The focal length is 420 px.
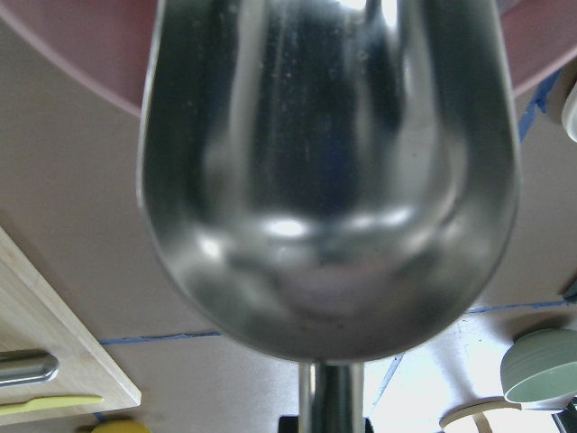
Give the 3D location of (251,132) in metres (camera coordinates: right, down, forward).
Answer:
(-0.011, -0.024, 0.121)

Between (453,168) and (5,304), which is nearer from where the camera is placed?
(453,168)

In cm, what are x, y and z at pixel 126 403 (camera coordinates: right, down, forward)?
(-19.5, 22.6, 49.9)

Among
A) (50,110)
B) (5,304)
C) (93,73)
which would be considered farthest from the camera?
(5,304)

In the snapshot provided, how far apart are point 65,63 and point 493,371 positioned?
67.4cm

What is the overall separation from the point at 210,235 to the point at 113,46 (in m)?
0.064

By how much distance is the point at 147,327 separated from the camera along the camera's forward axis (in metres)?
0.404

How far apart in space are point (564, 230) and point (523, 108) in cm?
16.3

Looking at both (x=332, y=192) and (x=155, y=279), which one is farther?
(x=155, y=279)

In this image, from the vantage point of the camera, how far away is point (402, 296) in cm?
12.6

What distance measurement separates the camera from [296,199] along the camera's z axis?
0.405ft

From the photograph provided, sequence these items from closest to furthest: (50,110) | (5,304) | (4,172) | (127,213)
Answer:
(50,110) → (4,172) → (127,213) → (5,304)

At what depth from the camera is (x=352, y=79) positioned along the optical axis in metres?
0.121

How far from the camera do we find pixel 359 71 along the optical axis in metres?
0.122

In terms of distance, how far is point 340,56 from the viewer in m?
0.121

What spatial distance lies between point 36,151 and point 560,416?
3.288 ft

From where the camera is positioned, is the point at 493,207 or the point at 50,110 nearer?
the point at 493,207

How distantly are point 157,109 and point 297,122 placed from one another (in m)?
0.040

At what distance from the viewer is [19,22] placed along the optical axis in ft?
0.341

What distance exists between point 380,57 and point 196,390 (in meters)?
0.512

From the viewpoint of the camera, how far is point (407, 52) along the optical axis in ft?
0.412

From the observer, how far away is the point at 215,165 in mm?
123

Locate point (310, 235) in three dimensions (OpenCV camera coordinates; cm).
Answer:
(0.6, 0.6, 12.3)
